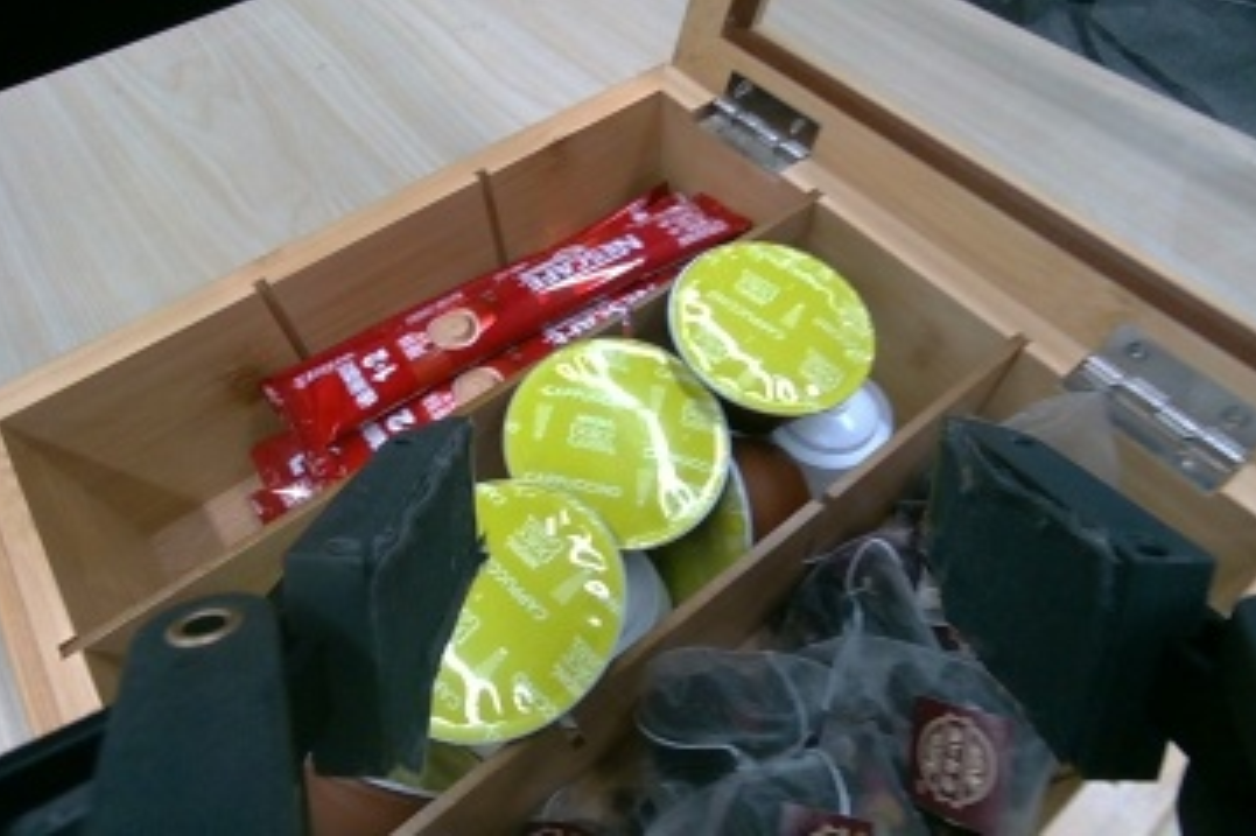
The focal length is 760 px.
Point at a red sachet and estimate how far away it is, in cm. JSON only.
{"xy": [449, 334], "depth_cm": 21.1}
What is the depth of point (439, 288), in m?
0.241
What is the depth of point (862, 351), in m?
0.192
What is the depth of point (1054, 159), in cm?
33.7
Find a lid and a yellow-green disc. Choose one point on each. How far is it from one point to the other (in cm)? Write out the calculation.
Lid: at (614, 424), depth ≈ 17.8 cm
Yellow-green disc: at (767, 313), depth ≈ 19.2 cm
Difference in the image plane ≈ 4.8 cm
Depth difference = 19.2 - 17.8 = 1.4 cm
Total distance = √(difference in the image plane² + depth difference²) = √(4.8² + 1.4²) = 5.0 cm
